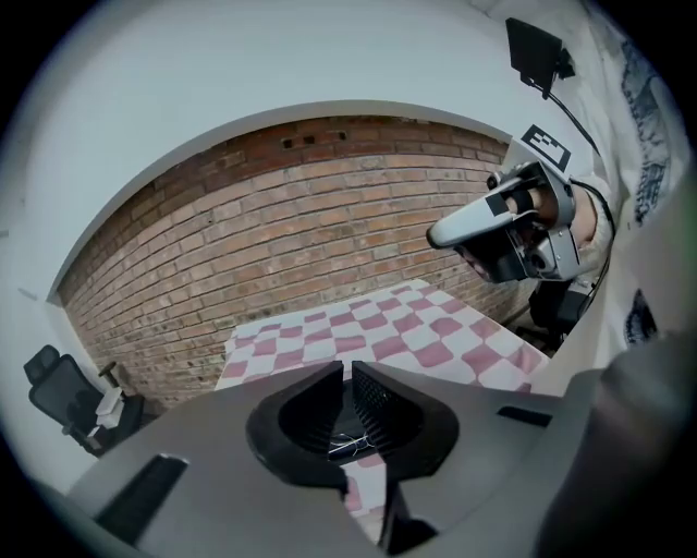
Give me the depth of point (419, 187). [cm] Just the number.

60.1

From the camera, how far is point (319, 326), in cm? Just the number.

54.4

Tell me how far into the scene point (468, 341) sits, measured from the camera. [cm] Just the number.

34.0

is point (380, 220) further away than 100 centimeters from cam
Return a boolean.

False

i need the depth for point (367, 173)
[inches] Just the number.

21.4

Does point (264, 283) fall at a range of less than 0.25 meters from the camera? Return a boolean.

False

